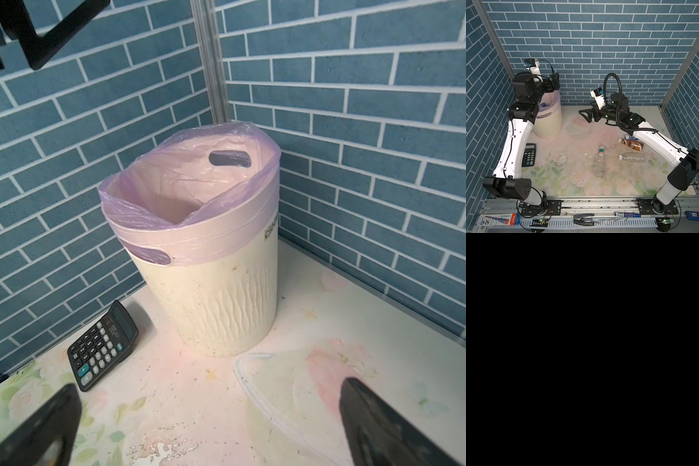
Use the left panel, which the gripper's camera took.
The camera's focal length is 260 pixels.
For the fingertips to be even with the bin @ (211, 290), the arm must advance 9.2 inches.
